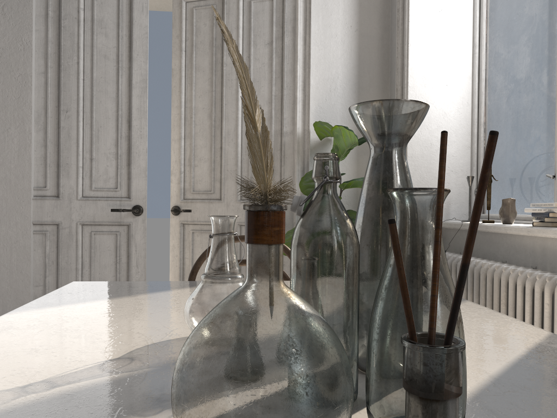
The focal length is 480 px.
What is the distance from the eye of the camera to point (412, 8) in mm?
3281

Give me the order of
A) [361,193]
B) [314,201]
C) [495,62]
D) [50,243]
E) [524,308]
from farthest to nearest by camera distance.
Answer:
[50,243], [495,62], [524,308], [361,193], [314,201]

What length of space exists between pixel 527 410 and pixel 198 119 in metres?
3.54

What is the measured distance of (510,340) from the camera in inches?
34.2

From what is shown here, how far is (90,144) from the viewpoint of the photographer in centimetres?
346

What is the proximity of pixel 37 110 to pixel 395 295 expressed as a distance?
3564 millimetres

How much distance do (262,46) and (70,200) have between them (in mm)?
1816

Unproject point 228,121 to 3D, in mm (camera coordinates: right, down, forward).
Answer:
(-390, -714, 3743)

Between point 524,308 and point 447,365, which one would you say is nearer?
point 447,365

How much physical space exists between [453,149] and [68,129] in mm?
2706

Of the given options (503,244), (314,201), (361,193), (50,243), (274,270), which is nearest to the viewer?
(274,270)

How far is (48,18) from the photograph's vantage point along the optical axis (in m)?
3.41

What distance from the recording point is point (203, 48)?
12.5ft

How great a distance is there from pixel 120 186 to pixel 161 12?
39962 mm

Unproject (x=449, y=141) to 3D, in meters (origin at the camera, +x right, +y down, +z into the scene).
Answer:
(1.18, -0.49, 3.32)

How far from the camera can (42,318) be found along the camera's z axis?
996 mm

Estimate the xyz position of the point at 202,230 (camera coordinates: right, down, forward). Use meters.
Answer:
(-0.61, 0.14, 3.84)

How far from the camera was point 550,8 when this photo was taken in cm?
260

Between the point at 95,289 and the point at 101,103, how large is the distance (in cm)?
247

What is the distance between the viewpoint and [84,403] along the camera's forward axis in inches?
22.4

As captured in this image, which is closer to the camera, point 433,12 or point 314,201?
point 314,201

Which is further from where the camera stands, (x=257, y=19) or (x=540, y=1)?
(x=257, y=19)

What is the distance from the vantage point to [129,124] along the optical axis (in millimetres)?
3488
